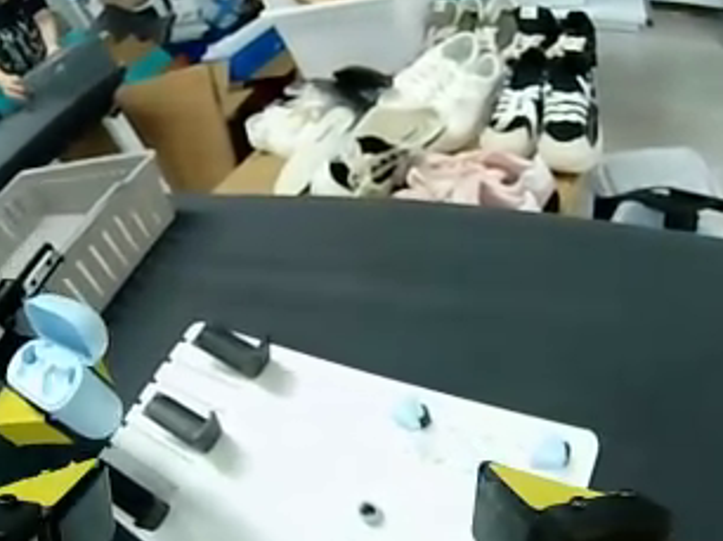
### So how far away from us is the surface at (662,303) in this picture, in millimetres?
The surface at (662,303) sits about 280 mm away.

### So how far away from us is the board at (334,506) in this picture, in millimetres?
The board at (334,506) sits about 244 mm away.

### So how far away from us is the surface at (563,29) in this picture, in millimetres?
The surface at (563,29) sits about 971 mm away.

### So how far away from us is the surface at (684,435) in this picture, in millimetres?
The surface at (684,435) sits about 220 mm away.

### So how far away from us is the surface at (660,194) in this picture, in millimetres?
The surface at (660,194) sits about 1127 mm away.

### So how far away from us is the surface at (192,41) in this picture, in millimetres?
The surface at (192,41) sits about 3126 mm away.

